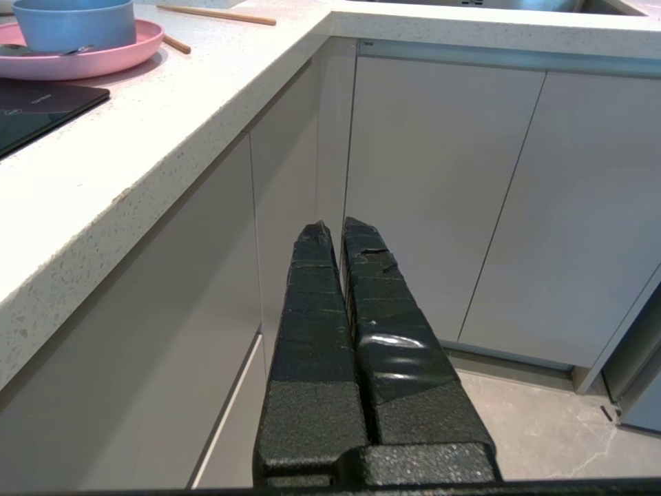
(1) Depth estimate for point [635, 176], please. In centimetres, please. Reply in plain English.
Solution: Point [635, 176] has a depth from the camera of 80.0 cm.
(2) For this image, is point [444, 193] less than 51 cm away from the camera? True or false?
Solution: False.
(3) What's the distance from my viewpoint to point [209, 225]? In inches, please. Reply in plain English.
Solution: Point [209, 225] has a depth from the camera of 16.7 in.
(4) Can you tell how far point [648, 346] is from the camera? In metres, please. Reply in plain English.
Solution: Point [648, 346] appears at a camera distance of 0.978 m.
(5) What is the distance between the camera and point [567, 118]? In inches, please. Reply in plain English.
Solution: From the viewpoint of this photo, point [567, 118] is 30.1 in away.
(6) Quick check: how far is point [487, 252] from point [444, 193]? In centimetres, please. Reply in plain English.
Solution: The distance from point [487, 252] to point [444, 193] is 16.4 cm.
